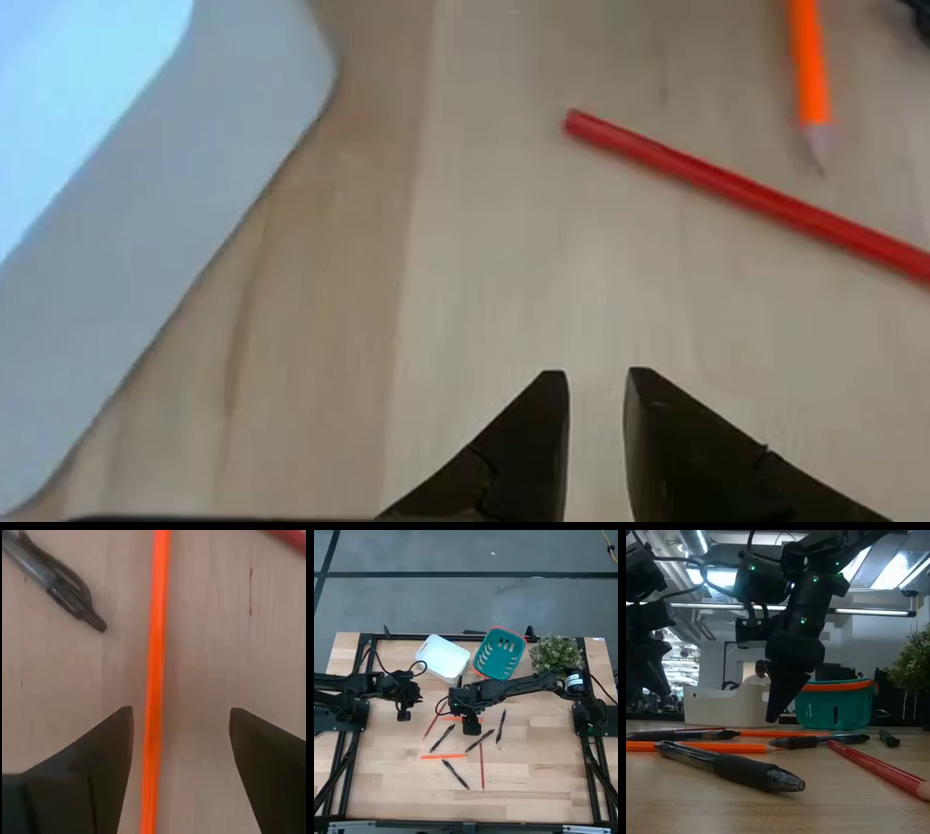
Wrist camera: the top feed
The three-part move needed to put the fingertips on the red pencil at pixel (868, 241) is 74 mm right, 12 mm up and 59 mm forward.
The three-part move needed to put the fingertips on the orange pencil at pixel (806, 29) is 67 mm right, 64 mm up and 100 mm forward.
